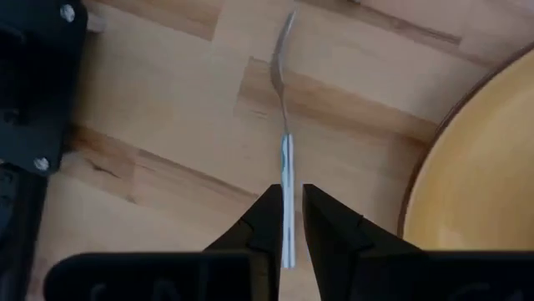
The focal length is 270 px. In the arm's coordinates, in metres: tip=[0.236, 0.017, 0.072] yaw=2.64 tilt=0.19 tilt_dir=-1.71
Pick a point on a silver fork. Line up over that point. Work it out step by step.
Silver fork: at (286, 159)
Where the gripper would land: (291, 158)
Error right in the picture ≈ -0.004 m
Error up in the picture ≈ -0.001 m
Picture right, in the arm's axes = (cos(yaw), sin(yaw)) = (cos(2.64), sin(2.64)) = (-0.877, 0.481)
Picture up, in the arm's axes = (-sin(yaw), cos(yaw)) = (-0.481, -0.877)
Move = error right * picture right + error up * picture up = -0.004 * (-0.877, 0.481) + (-0.001) * (-0.481, -0.877) = (0.004, -0.001) m
Target = tip + move = (0.236, 0.017) + (0.004, -0.001) = (0.240, 0.016) m
Distance to move = sqrt(0.004^2 + (-0.001)^2) = 0.004 m
Already lined up (within 0.02 m)? 0.004 < 0.02, so yes
